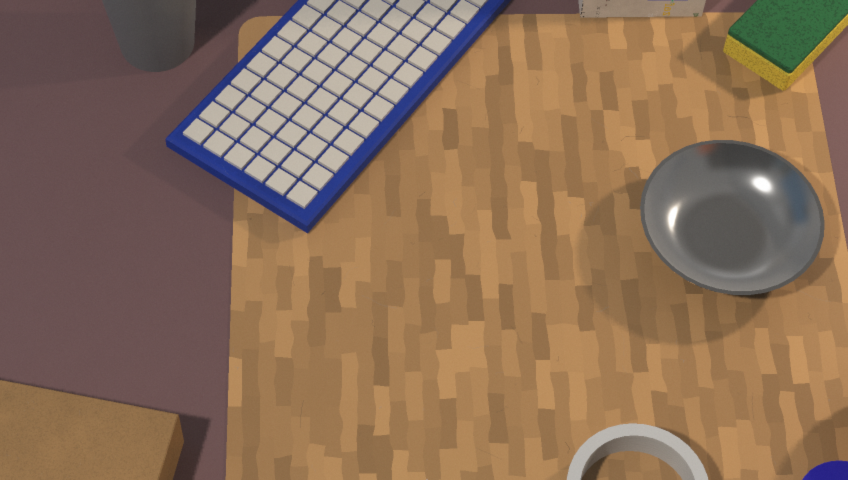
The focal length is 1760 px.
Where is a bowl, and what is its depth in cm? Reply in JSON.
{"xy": [732, 217], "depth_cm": 128.3}
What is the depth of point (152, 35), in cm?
129.9
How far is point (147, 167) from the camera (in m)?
1.30
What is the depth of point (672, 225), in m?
1.28
